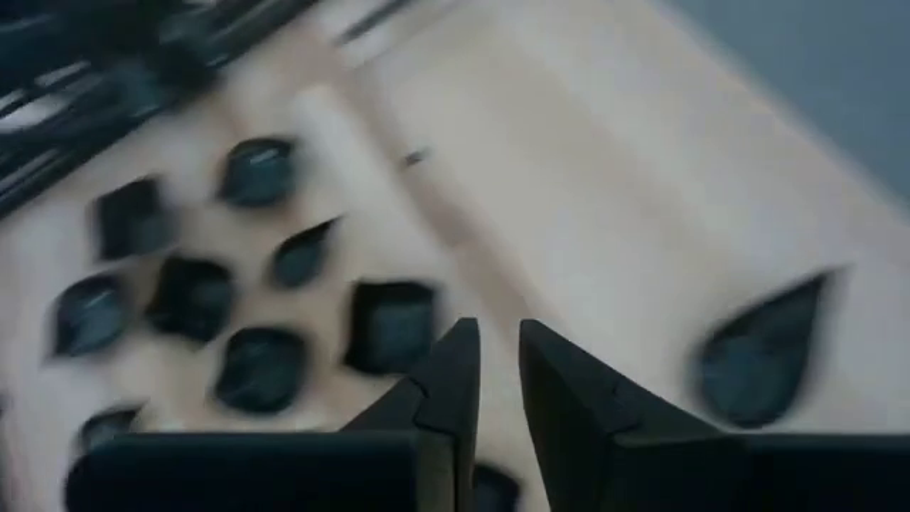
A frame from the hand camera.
**In a straight line, how far is the black teardrop mini plate near (x=263, y=364) from the fingertips?**
about 37.3 centimetres

**What's the left-right and up-down distance between where the gripper is pointing and the glossy black teardrop-shaped mini plate near (x=757, y=350)?**
right by 14.4 centimetres and down by 7.0 centimetres

**How far forward along the gripper's axis does the glossy black teardrop-shaped mini plate near (x=757, y=350) sit relative to the gripper's fingertips?**
about 10.7 centimetres

